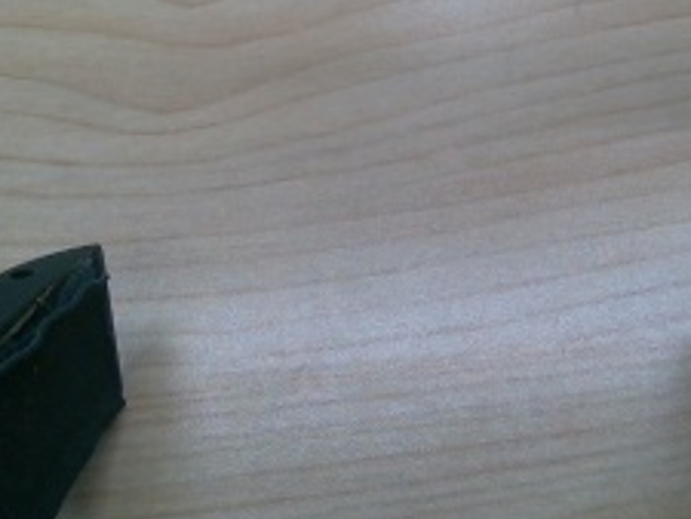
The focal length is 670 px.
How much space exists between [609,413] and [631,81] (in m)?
0.060

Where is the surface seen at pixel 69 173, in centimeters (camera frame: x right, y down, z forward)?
(-4.6, -1.4, 11.3)

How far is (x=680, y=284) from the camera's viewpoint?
10.1 centimetres

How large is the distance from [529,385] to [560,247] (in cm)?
2.3

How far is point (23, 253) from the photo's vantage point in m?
0.108

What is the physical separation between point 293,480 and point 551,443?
3.6 cm

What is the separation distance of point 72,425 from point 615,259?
80 millimetres

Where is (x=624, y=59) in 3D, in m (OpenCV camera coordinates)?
(0.051, -0.036, 0.119)

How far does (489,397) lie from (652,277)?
33mm

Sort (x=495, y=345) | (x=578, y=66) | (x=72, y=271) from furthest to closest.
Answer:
1. (x=578, y=66)
2. (x=495, y=345)
3. (x=72, y=271)

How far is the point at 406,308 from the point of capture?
0.331 feet

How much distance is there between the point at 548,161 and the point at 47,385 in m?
0.082

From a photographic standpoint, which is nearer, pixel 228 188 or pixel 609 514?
pixel 609 514

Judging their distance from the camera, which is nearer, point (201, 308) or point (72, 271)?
point (72, 271)

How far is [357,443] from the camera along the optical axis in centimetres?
9.3

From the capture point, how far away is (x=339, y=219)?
0.354 ft

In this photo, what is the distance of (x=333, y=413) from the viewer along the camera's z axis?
0.095 m

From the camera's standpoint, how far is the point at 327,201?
0.109 meters

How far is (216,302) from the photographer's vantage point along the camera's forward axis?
10.3 centimetres

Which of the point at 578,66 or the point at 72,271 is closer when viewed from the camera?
the point at 72,271

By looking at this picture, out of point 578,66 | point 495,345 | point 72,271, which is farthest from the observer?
point 578,66

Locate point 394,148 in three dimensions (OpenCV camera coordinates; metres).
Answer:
(0.008, -0.019, 0.113)

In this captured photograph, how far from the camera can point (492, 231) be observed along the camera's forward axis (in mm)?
106
